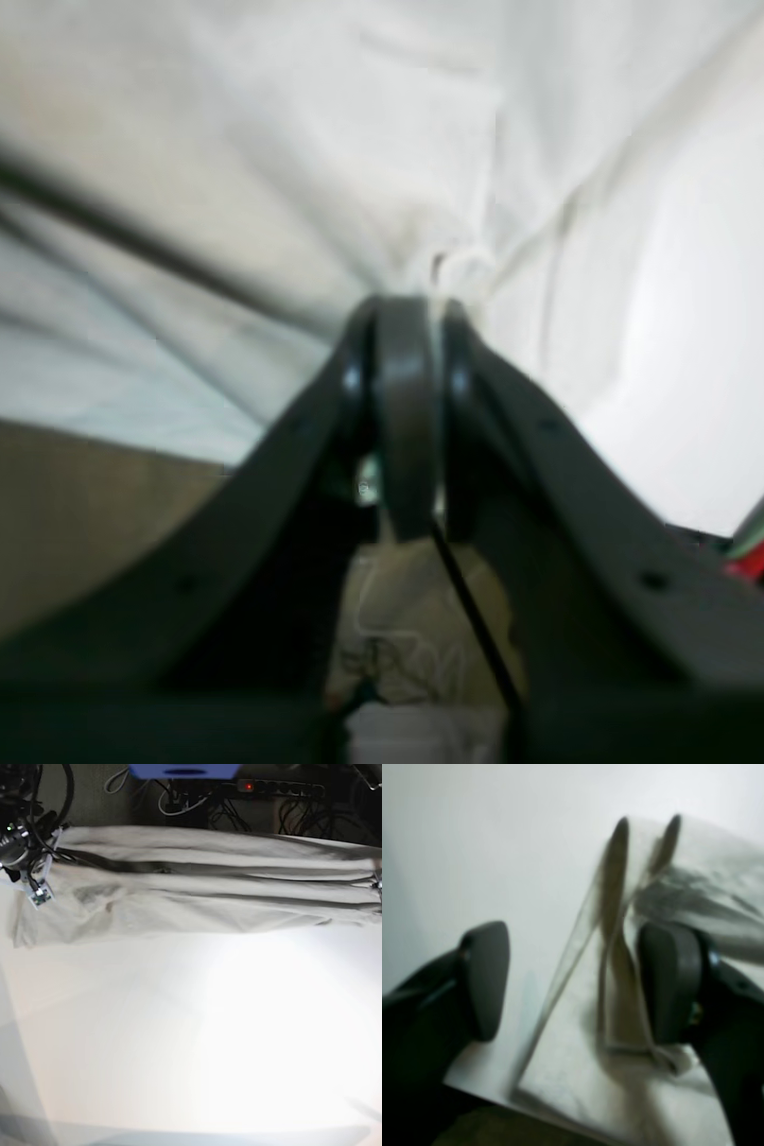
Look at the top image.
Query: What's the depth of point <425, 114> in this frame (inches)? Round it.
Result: 6 in.
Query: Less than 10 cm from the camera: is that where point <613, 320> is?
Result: No.
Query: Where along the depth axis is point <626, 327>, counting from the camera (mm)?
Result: 173 mm.
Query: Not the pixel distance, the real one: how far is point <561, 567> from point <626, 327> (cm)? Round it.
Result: 13 cm.
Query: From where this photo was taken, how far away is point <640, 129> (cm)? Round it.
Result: 15 cm.
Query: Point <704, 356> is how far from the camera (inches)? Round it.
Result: 7 in.
